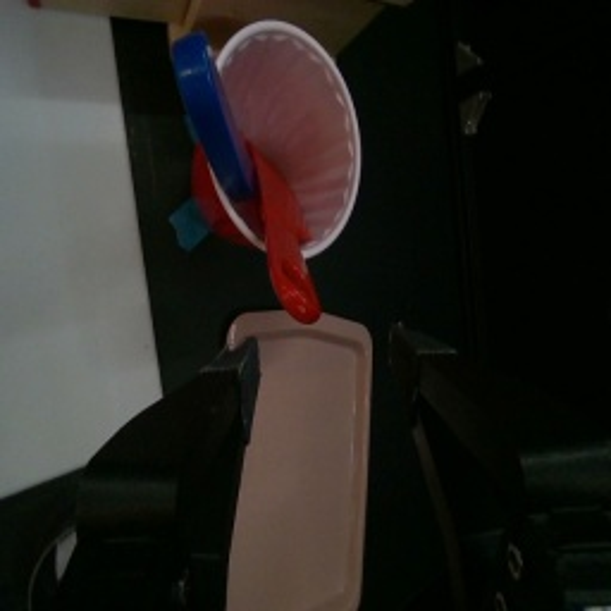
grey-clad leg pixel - Not in this picture
